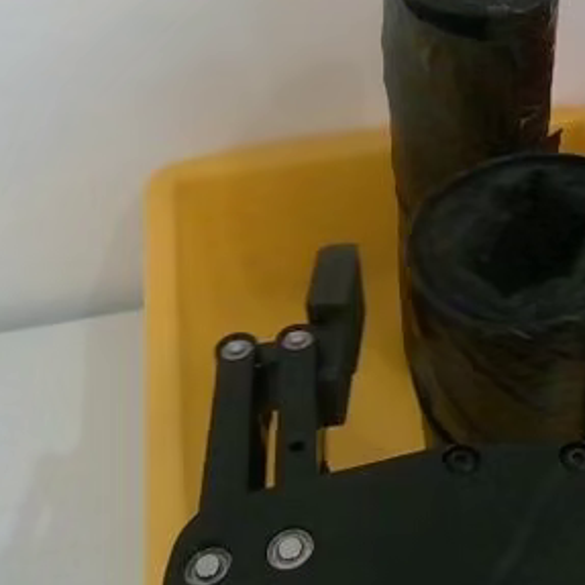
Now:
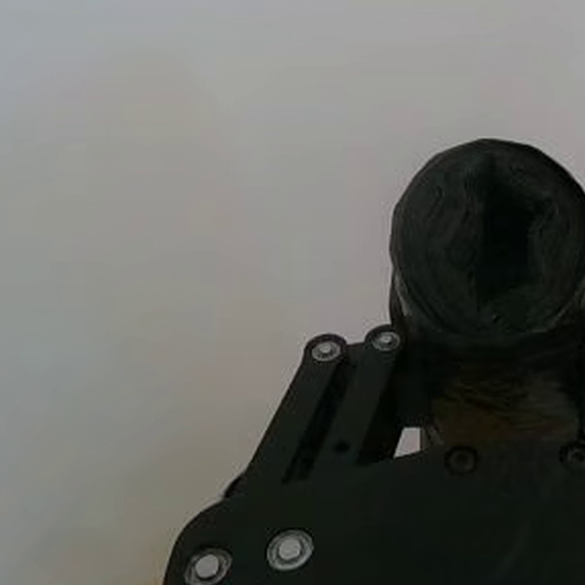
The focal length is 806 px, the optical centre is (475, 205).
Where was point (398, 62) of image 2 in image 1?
out of view
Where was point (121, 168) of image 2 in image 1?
out of view
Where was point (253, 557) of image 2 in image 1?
on the gripper
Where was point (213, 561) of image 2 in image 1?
on the gripper
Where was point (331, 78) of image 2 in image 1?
out of view
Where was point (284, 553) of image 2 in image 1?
on the gripper
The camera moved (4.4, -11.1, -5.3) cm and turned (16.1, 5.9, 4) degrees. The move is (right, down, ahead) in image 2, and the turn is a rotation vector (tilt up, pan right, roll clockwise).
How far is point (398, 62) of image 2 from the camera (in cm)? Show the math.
In image 1: out of view, so can't triangulate
Depth by eye ~ 29.1 cm
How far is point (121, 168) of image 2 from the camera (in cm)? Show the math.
In image 1: out of view, so can't triangulate
Depth by eye ~ 25.5 cm
